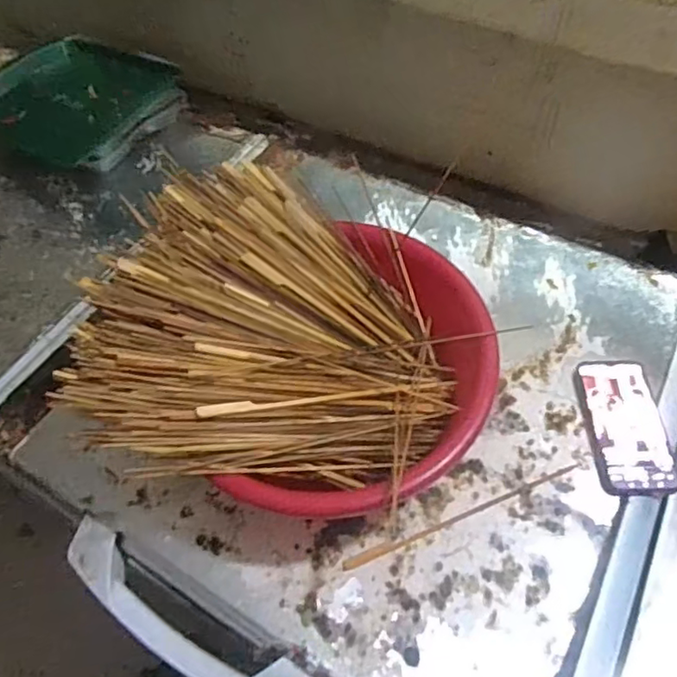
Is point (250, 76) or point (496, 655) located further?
point (250, 76)

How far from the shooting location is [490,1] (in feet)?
2.373

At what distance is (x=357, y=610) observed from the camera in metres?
0.615

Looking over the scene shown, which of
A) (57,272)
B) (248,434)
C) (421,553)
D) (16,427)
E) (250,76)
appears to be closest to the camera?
(248,434)

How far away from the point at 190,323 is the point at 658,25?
60.5 cm

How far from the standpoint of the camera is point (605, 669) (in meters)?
0.595

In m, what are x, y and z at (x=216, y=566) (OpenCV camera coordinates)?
(-0.130, 0.240, 0.649)

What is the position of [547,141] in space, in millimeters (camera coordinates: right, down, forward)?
(300, -284, 840)

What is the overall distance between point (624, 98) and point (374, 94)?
379mm

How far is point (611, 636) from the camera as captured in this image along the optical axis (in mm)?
607

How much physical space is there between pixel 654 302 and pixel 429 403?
382mm

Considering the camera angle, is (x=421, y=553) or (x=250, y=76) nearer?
(x=421, y=553)

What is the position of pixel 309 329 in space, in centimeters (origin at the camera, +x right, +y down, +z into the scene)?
(-3.2, -1.1, 64.5)

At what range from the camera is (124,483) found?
0.697 metres

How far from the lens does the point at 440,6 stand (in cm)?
75.6

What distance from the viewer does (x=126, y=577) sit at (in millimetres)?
663

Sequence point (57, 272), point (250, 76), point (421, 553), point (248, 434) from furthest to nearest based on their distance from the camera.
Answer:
point (250, 76), point (57, 272), point (421, 553), point (248, 434)

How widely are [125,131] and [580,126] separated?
74.8 cm

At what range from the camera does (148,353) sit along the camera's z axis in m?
0.564

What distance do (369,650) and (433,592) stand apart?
8.4cm

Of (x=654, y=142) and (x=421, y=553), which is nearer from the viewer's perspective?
(x=421, y=553)

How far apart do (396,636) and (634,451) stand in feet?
1.076

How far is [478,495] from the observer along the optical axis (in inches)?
26.32
